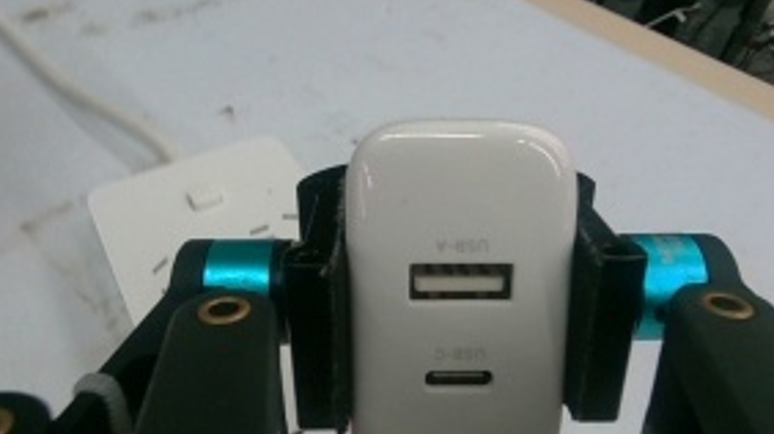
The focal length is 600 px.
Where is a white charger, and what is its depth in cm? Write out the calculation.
Location: (459, 185)
Edges: (352, 303), (566, 303)
Size in pixels = 566 - 352 = 214 px
True size ≈ 3.2 cm
Distance = focal length · true size / size in pixels = 600 · 3.2 / 214 = 9.0 cm
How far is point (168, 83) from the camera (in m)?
0.348
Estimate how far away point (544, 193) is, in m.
0.086
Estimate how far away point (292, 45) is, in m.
0.385
